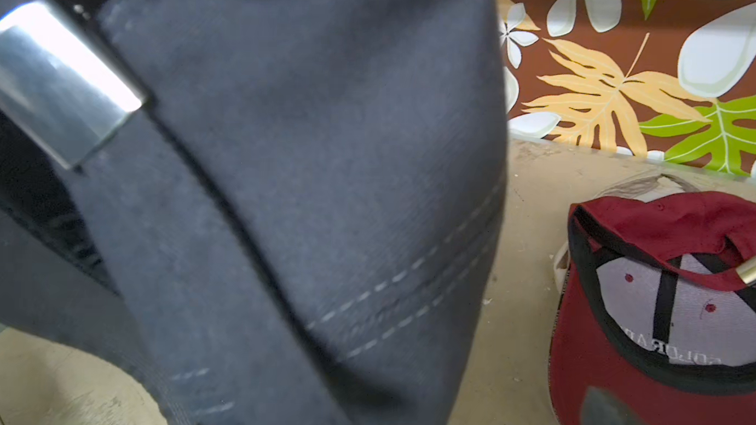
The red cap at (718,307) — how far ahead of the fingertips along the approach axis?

0.202 meters forward.

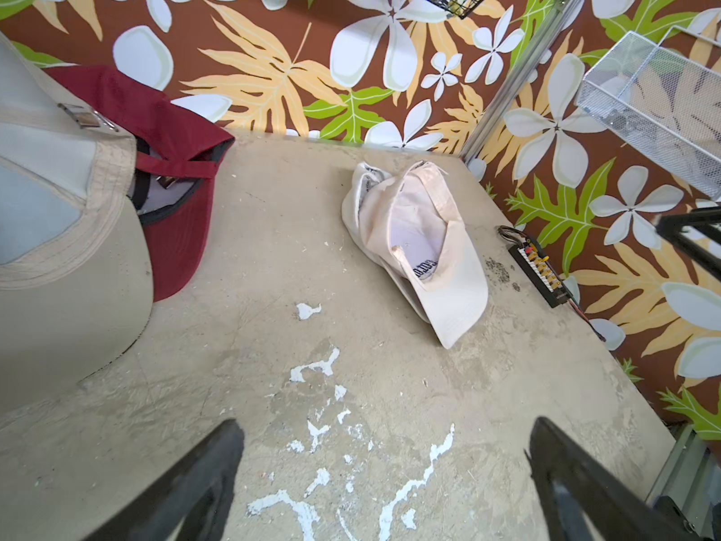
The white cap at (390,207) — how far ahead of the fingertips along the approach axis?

0.317 meters forward.

